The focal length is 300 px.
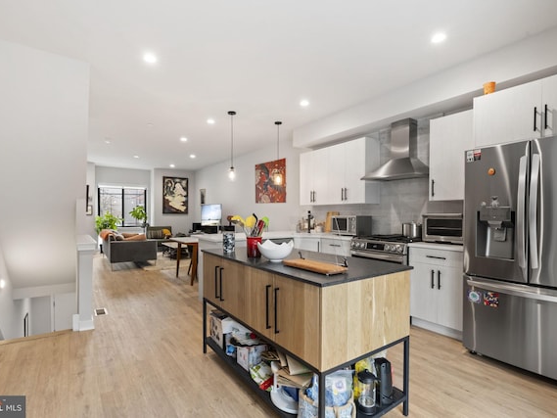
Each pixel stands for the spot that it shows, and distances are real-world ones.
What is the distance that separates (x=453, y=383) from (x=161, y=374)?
88.9 inches

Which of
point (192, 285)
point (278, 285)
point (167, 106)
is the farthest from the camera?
point (192, 285)

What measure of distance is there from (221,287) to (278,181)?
9.61 ft

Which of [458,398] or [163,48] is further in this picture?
[163,48]

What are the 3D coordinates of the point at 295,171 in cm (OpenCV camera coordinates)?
(33, -75, 612)

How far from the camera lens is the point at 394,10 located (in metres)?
2.26

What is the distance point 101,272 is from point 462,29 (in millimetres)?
7120

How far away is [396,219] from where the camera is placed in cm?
422

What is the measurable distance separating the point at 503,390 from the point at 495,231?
47.4 inches

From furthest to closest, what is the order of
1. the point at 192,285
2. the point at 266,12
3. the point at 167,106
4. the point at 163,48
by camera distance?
the point at 192,285
the point at 167,106
the point at 163,48
the point at 266,12

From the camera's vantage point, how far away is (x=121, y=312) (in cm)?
387

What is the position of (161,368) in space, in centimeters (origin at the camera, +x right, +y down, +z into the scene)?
(-97, 132, 248)

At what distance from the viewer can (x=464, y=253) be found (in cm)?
283

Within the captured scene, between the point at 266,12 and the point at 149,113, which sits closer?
the point at 266,12

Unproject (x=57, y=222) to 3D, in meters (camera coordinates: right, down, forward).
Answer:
(-2.94, 0.18, 3.96)

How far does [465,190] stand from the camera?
284 cm

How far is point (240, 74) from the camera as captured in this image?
329 centimetres

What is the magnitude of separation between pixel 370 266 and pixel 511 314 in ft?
4.82

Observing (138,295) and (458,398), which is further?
(138,295)

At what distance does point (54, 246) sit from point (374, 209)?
4.60m

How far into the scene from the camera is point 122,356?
8.80 feet

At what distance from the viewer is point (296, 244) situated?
15.6ft

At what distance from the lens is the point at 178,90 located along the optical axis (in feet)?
12.1
